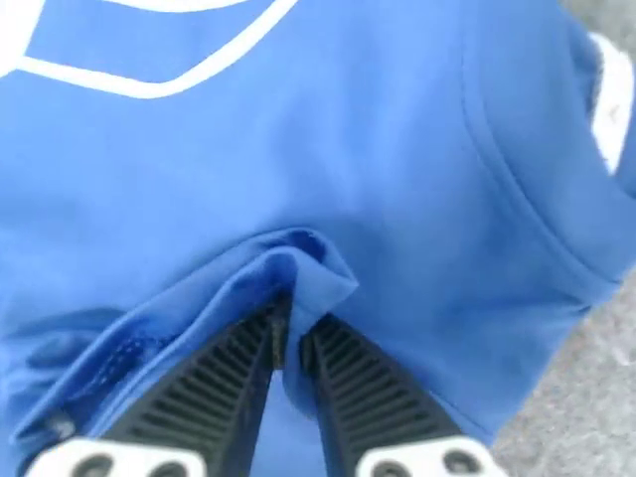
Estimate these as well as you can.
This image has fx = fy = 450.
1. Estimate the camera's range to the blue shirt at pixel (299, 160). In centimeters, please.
12.0 cm
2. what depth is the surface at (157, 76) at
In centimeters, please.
11.6 cm
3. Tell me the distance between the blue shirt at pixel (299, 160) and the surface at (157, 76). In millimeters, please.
42 mm
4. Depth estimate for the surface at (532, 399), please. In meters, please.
0.156 m
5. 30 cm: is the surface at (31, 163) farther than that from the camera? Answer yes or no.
no
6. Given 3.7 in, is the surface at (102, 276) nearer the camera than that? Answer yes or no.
no
